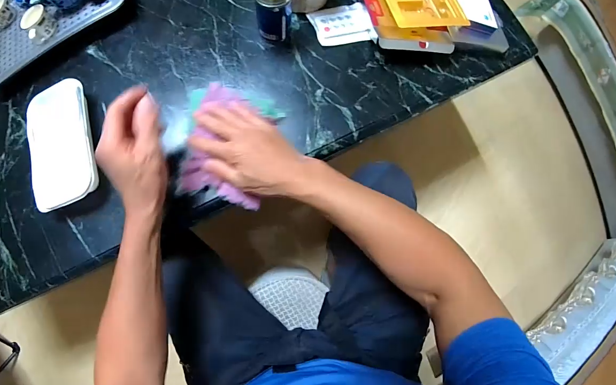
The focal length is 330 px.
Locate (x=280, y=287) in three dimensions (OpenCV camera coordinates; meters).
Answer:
(-0.048, 0.182, 0.616)

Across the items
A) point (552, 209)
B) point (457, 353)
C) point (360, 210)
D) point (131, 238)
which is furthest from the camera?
point (552, 209)

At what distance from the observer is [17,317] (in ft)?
2.512

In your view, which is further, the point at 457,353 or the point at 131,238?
the point at 131,238

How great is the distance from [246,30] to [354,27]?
16.8cm

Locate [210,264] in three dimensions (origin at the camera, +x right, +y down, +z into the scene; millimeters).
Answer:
(-173, 130, 567)

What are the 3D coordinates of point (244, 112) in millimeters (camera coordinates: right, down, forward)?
(-84, -107, 428)

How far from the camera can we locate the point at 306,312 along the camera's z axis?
60.8 cm

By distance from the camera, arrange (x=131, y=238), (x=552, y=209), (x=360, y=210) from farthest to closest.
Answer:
(x=552, y=209), (x=360, y=210), (x=131, y=238)

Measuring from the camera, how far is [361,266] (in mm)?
513

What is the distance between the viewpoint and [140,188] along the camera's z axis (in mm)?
307

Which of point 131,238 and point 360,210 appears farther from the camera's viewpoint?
point 360,210

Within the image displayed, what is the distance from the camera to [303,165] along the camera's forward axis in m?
0.383

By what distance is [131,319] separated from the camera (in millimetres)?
301

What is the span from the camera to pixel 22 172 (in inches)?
15.66

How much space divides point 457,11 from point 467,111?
698 mm

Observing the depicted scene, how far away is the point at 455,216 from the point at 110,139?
1.037m

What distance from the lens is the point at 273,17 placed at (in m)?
0.413

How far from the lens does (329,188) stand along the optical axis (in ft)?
1.242

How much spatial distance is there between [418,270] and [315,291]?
316 millimetres

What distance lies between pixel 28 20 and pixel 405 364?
841 mm

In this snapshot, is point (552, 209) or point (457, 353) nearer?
point (457, 353)

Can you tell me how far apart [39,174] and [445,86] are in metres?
0.637
